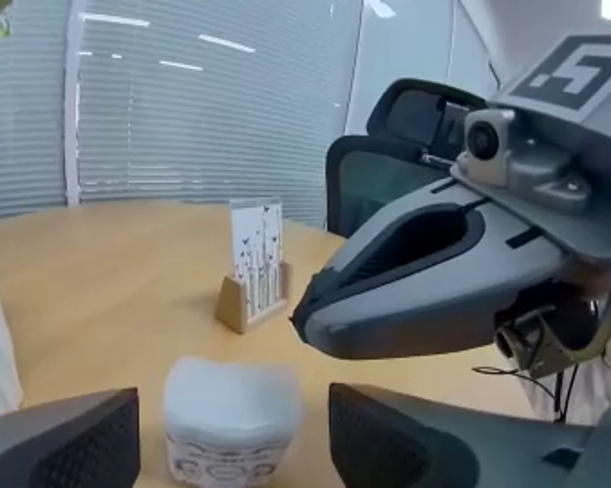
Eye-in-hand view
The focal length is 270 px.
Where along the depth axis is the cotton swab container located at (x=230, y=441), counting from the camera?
11.0 centimeters.

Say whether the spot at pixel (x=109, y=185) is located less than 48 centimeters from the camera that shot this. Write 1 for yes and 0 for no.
0

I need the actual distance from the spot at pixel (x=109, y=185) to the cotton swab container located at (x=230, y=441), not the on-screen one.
81.0 centimeters.

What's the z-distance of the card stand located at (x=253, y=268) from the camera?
30.6 centimeters.

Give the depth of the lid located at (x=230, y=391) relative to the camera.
13.0 centimeters.

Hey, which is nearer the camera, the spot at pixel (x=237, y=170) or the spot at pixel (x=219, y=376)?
The spot at pixel (x=219, y=376).

